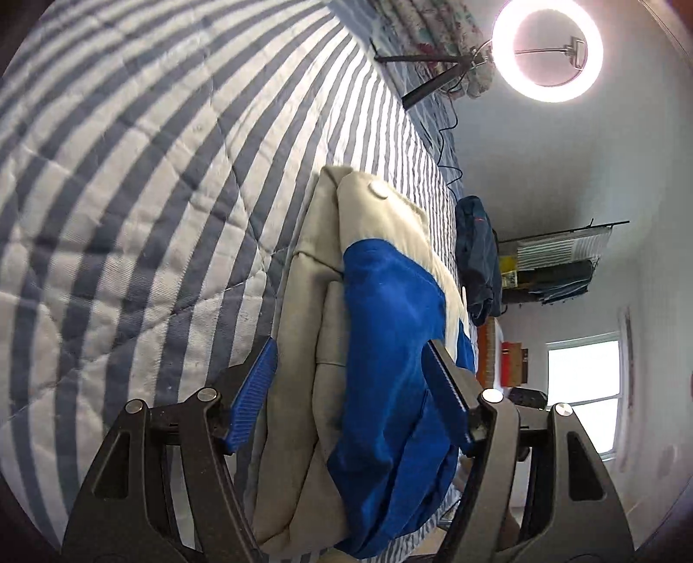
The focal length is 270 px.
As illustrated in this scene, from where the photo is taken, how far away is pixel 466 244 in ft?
1.730

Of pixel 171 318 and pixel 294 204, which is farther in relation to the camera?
pixel 294 204

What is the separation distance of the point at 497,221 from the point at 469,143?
891mm

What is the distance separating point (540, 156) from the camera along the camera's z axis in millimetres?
1381

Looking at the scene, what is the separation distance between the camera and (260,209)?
0.136 meters

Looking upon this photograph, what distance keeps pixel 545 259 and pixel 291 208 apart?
2.638 metres

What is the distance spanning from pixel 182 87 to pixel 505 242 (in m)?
2.400

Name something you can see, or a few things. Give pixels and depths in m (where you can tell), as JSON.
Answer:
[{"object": "floral pillow", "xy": [438, 39]}, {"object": "striped quilt", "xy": [143, 182], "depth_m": 0.078}, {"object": "lit ring light", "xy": [548, 50]}]

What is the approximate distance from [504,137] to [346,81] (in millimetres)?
1683

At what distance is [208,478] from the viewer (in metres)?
0.043

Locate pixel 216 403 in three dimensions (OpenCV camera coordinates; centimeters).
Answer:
(-4.1, 4.0, 7.0)

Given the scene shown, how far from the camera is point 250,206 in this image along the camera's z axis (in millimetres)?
130

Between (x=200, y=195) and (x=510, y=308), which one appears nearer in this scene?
(x=200, y=195)

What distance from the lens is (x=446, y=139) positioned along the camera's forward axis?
0.883m

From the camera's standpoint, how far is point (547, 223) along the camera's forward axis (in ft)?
6.270

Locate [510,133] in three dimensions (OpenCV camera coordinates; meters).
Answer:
(1.066, -0.924, 1.320)

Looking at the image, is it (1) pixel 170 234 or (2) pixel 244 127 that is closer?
(1) pixel 170 234

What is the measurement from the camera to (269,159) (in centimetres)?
14.1
